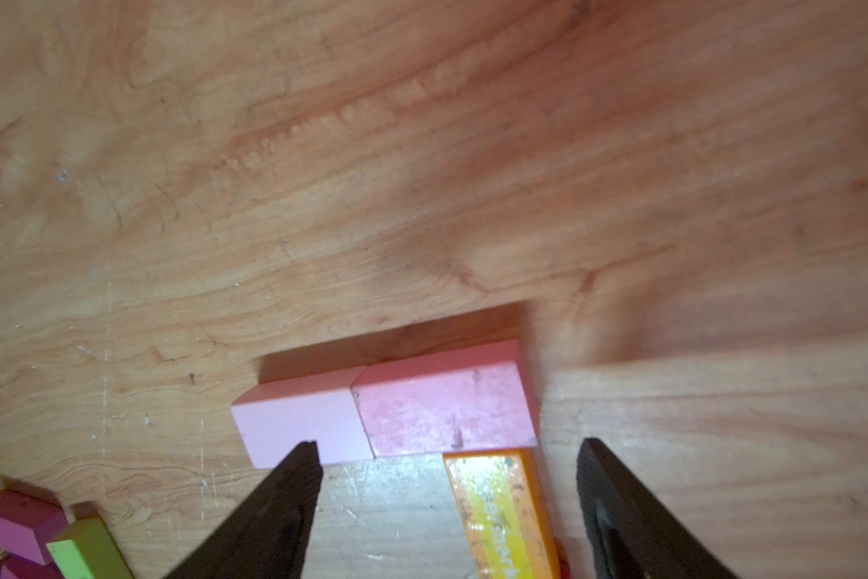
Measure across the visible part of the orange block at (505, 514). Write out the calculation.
Actual size ≈ 2.9 cm
Edge pixels: (464, 526), (542, 505)
Size in pixels = √((542 - 464)² + (526 - 505)²) = 81 px
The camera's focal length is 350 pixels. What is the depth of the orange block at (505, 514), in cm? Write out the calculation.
Distance = focal length × actual size / size in pixels = 350 × 2.9 / 81 = 12.5 cm
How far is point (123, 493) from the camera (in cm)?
20.9
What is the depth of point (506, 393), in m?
0.11
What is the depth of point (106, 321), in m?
0.18
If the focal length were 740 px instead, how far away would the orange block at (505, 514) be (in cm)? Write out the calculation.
Distance = focal length × actual size / size in pixels = 740 × 2.9 / 81 = 26.5 cm
